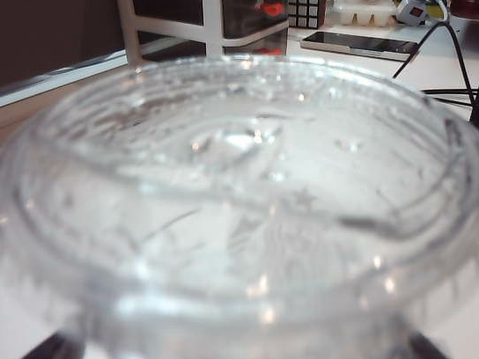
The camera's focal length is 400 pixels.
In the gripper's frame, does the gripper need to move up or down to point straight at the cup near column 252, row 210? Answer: down
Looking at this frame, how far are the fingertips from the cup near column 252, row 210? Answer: 0.173 metres
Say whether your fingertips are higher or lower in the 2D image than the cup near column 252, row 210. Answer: lower
